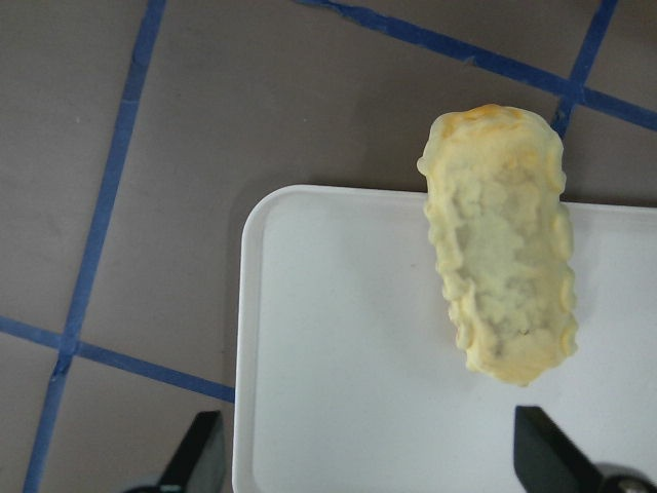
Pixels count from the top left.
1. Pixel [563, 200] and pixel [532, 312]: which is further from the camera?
pixel [563, 200]
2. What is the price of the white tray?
The price of the white tray cannot be determined from the photograph.
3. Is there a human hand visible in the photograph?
No, there is no human hand visible in the photograph.
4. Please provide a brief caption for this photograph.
Pale yellow pastry-like item above a white tray
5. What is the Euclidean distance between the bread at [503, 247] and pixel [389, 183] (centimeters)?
7.6 cm
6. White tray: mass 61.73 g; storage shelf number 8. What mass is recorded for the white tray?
The recorded mass of the white tray is 61.73 g.
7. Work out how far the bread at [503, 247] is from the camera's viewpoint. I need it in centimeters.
23.3 cm
